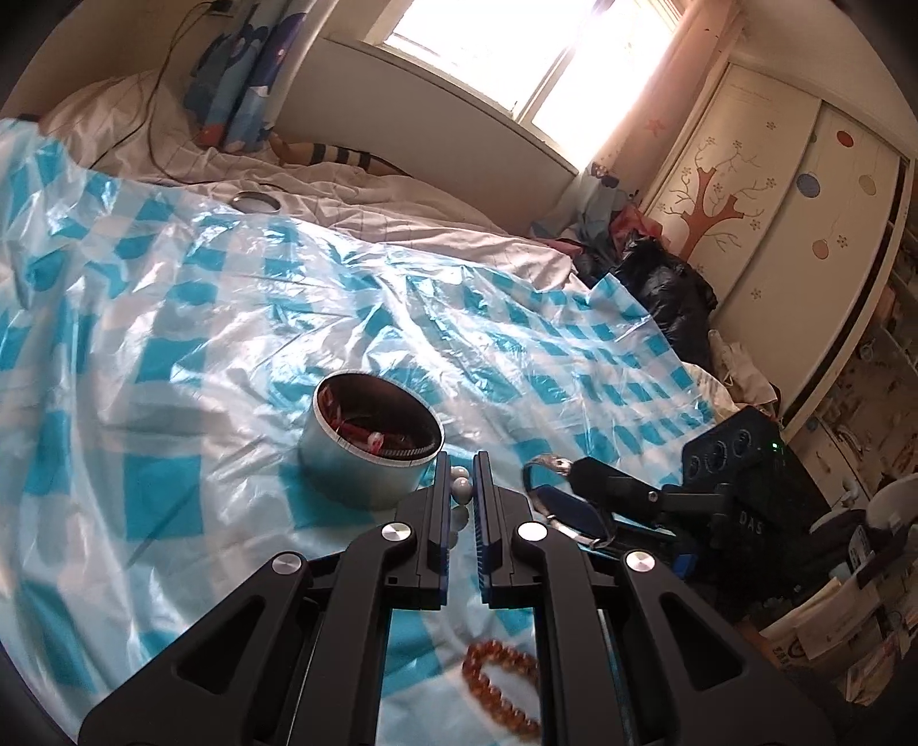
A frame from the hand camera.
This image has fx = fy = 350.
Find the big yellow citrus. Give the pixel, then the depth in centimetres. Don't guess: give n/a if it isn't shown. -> n/a
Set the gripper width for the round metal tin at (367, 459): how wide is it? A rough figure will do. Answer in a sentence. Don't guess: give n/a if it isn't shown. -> Side to side, the width of the round metal tin at (367, 459) is about 9 cm.
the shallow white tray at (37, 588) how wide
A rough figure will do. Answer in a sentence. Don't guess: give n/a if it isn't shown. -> n/a
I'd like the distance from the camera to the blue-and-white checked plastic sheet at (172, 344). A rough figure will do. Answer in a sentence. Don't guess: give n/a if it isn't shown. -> The distance from the camera to the blue-and-white checked plastic sheet at (172, 344) is 21 cm.
